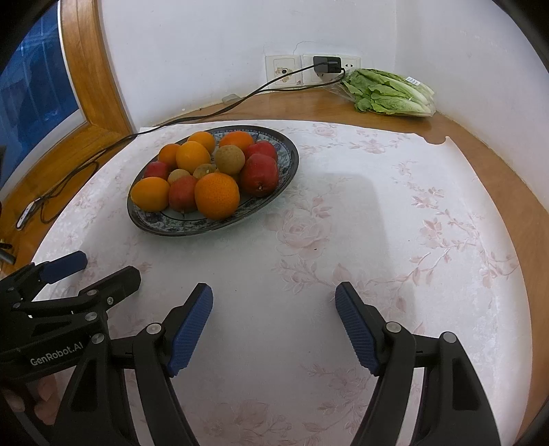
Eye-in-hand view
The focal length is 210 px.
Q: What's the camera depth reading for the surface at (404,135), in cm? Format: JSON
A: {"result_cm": 24.5}
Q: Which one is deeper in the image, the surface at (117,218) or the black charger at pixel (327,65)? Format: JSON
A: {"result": "black charger at pixel (327,65)"}
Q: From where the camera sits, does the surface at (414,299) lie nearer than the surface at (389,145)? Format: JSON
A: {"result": true}
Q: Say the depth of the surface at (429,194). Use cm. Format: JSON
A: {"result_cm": 16.6}
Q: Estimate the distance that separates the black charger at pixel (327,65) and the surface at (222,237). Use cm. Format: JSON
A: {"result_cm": 43.7}
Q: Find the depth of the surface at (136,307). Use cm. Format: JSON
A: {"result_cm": 12.3}
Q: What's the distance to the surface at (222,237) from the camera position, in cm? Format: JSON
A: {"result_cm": 15.7}
